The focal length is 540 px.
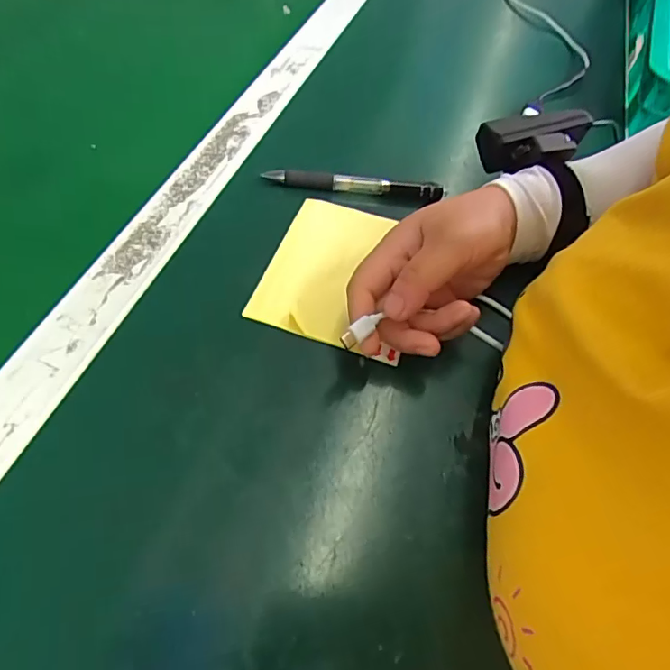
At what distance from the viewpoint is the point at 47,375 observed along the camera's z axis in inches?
11.48

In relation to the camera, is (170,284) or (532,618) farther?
(170,284)

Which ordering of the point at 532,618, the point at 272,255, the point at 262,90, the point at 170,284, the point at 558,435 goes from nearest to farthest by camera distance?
the point at 532,618, the point at 558,435, the point at 170,284, the point at 272,255, the point at 262,90

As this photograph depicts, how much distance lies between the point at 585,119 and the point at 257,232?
23.3 cm

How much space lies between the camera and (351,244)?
37.2 centimetres

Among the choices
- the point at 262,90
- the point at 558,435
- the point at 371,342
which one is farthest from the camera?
the point at 262,90

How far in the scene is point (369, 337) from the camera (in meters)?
0.295

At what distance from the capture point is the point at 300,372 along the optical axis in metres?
0.320

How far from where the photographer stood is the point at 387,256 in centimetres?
31.1

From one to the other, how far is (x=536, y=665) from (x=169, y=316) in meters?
0.244

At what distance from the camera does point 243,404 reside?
30.8 centimetres

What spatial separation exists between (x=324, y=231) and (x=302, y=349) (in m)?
0.102

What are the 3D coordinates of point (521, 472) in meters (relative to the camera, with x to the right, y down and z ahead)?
(0.078, 0.058, 0.227)

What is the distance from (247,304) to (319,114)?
0.322 m

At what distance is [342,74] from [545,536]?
1.797 feet

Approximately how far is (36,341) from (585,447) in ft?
0.936

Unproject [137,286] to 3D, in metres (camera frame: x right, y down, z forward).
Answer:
(-0.125, -0.031, 0.333)

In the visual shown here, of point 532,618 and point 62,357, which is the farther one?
point 62,357

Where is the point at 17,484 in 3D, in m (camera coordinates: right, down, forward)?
(-0.154, 0.073, 0.257)

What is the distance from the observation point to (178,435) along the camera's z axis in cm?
29.4

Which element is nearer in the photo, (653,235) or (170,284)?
(653,235)

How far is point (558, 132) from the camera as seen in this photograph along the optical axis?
356 millimetres

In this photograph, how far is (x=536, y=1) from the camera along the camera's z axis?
0.711 meters
